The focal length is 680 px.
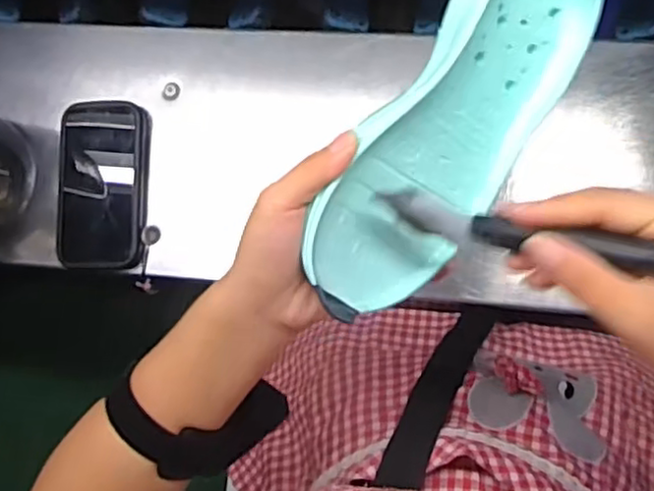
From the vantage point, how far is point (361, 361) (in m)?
0.554

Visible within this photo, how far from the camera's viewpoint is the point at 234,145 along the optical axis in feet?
2.136

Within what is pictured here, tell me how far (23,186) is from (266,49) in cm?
26.4

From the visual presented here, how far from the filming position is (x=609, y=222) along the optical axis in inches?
10.71

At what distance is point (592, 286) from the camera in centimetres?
27.0

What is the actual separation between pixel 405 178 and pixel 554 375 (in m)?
0.249

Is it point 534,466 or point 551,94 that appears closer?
point 551,94

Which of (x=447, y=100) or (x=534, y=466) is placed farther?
(x=534, y=466)

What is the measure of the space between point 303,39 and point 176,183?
0.181m

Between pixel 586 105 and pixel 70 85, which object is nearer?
pixel 586 105

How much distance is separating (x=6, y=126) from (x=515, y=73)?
0.483 meters

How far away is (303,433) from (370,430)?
8.7 centimetres

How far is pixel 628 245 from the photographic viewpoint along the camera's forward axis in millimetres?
268

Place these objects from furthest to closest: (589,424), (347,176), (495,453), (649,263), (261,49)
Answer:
(261,49), (589,424), (495,453), (347,176), (649,263)

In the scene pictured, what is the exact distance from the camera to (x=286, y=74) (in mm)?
632

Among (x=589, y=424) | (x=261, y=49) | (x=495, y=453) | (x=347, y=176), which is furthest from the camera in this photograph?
(x=261, y=49)

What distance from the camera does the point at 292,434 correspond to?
0.574m

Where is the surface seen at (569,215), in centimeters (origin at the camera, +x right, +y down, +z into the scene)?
(10.2, -1.3, 28.0)

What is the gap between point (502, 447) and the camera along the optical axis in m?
0.451

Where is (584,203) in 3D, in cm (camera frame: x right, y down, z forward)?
(10.8, -1.7, 27.8)

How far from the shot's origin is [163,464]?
15.62 inches

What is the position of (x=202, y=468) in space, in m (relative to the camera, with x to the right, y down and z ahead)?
(-0.073, 0.132, 0.408)
